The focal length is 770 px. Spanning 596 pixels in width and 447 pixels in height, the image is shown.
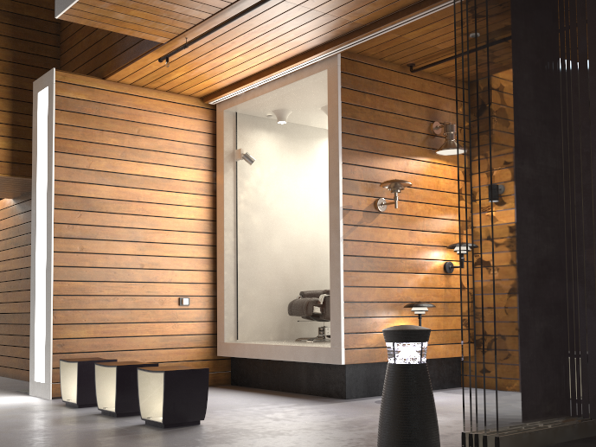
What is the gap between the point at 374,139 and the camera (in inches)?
273

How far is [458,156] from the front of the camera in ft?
13.9

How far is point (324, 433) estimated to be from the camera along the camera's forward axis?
4807 mm

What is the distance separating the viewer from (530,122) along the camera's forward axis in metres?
4.29

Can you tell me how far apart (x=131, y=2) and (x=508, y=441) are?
159 inches

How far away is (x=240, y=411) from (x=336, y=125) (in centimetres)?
256

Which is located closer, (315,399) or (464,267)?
(464,267)

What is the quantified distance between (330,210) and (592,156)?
2.45 metres

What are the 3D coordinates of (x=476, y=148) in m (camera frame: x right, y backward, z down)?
(0.97, -4.19, -0.41)

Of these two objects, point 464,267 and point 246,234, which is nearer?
point 464,267

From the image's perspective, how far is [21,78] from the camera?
8322 mm

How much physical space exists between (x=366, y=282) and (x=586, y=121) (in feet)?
8.60

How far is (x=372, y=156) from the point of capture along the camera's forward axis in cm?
690

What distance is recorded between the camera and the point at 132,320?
7.53 meters

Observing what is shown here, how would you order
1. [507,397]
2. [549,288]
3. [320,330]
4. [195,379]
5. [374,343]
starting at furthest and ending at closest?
1. [320,330]
2. [374,343]
3. [195,379]
4. [549,288]
5. [507,397]

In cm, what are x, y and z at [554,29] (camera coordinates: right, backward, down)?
(150, -451, -113)

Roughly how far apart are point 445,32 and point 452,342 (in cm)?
289

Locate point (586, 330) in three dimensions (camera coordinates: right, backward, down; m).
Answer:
(1.70, -4.45, 0.63)

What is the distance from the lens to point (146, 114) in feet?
25.8

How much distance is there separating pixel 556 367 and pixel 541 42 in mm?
1850

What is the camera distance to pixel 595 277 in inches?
179

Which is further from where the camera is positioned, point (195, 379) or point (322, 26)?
point (322, 26)

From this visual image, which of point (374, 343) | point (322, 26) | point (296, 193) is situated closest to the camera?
point (322, 26)
